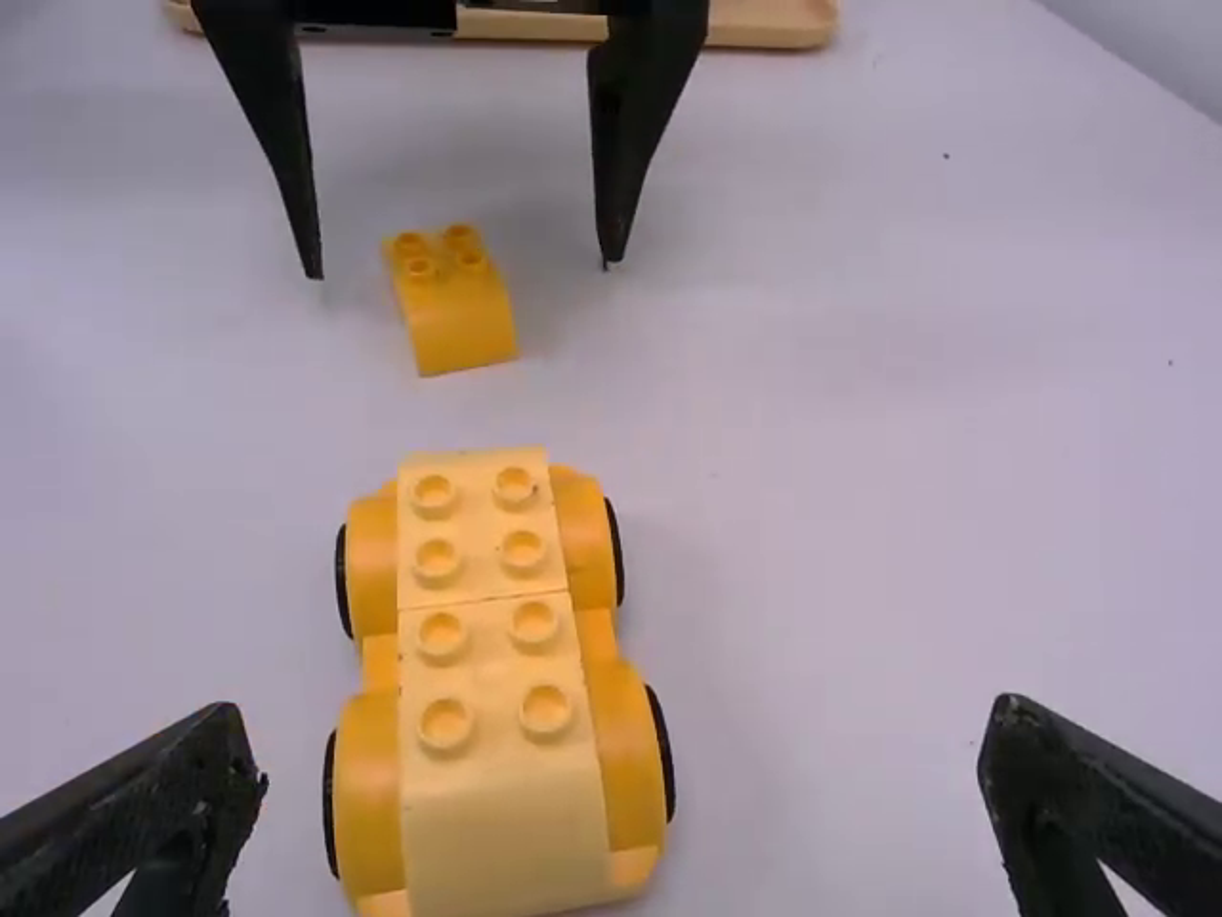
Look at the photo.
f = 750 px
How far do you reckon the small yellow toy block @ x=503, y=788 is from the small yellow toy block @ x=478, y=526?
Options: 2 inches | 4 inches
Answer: 2 inches
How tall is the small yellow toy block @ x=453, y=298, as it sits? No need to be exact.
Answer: 1 inch
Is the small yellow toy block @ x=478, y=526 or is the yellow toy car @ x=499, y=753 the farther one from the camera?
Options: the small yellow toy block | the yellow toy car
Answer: the small yellow toy block
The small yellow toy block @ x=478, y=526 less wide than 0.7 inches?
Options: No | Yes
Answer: No
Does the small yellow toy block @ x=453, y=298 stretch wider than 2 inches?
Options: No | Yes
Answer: No
